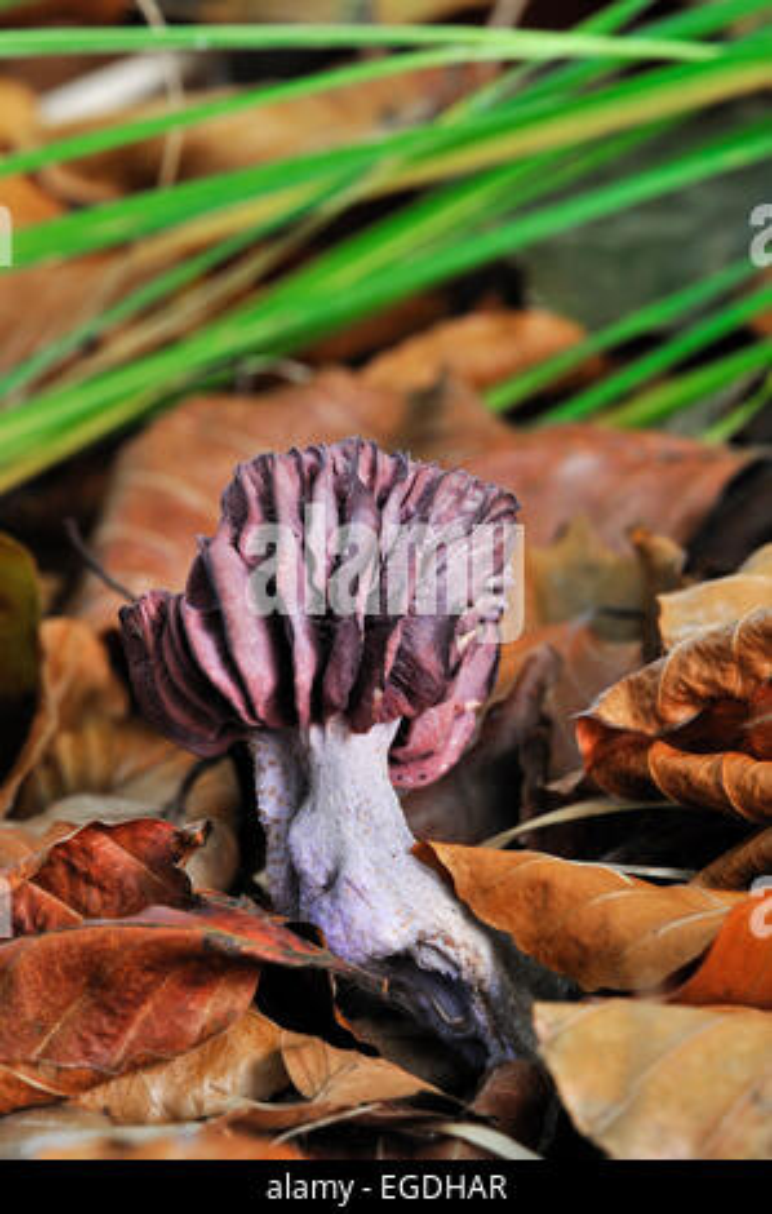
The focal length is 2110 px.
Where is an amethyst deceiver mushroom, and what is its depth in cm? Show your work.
Position in the image: (349, 698)
Opposite edges: (298, 450), (442, 1034)
Size in the image = √((442 - 298)² + (1034 - 450)²) = 601 px
Actual size ≈ 6.3 cm
Depth = focal length · actual size / size in the image = 2110 · 6.3 / 601 = 22.1 cm
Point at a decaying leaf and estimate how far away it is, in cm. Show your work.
Position in the image: (587, 915)
Opposite edges: (419, 853), (706, 946)
Size in the image = √((706 - 419)² + (946 - 853)²) = 302 px
Actual size ≈ 3.0 cm
Depth = focal length · actual size / size in the image = 2110 · 3.0 / 302 = 21.0 cm
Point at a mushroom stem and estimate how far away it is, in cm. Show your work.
Position in the image: (378, 882)
Opposite edges: (269, 734), (502, 1055)
Size in the image = √((502 - 269)² + (1055 - 734)²) = 397 px
Actual size ≈ 4.2 cm
Depth = focal length · actual size / size in the image = 2110 · 4.2 / 397 = 22.3 cm
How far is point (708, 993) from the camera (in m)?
0.204
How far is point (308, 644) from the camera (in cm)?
21.7
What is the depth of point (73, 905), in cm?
22.0
